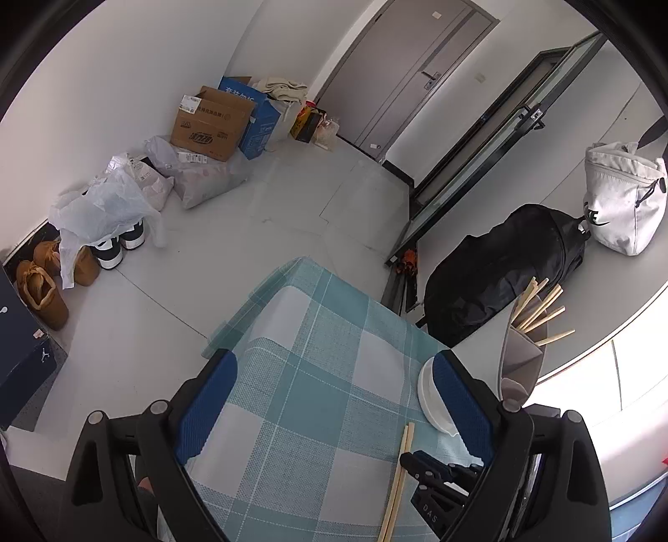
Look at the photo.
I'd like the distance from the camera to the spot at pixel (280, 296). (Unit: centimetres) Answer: 27.5cm
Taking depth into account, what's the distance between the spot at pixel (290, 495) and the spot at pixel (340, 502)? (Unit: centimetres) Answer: 4.9cm
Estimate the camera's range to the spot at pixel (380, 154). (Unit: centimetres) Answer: 222.2cm
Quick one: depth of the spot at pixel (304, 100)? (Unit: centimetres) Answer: 123.1cm
